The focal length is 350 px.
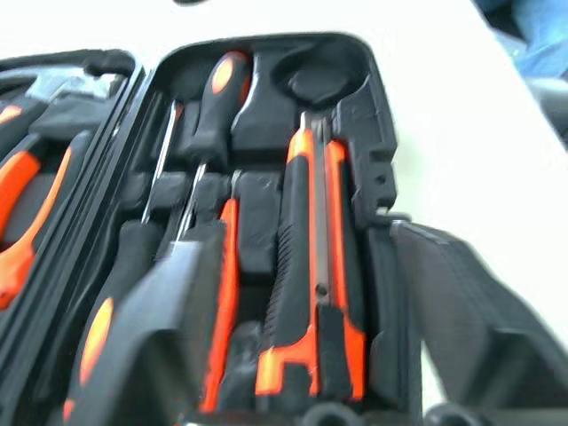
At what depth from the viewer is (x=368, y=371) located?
0.383 feet

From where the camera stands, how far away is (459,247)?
78 mm

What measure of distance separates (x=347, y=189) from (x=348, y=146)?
25mm

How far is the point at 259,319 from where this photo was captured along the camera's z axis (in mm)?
133

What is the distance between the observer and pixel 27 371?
0.13 meters

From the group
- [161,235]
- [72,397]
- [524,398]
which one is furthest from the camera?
[161,235]

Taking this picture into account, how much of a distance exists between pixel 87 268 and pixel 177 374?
0.10 m

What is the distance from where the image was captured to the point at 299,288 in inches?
4.83

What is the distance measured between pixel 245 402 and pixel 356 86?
17.1 centimetres

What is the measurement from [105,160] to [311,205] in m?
0.11

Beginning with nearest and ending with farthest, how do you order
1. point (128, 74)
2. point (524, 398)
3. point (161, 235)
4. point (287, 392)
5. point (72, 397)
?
point (524, 398) < point (287, 392) < point (72, 397) < point (161, 235) < point (128, 74)

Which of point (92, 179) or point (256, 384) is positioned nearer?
point (256, 384)

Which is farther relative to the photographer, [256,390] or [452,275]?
[256,390]

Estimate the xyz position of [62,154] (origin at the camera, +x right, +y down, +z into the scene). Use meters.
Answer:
(-0.129, -0.034, 0.202)

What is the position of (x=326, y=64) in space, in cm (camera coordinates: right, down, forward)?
(2.6, -9.5, 22.2)

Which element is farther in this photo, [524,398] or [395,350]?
[395,350]

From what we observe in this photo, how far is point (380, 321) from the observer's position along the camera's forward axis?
4.85 inches

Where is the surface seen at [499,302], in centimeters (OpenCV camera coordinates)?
(4.1, 1.7, 6.6)

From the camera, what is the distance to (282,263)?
136 mm

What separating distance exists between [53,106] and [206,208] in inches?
5.67

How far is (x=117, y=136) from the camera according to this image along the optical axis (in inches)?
7.63

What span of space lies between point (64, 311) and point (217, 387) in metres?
0.07

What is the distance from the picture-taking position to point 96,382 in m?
0.06
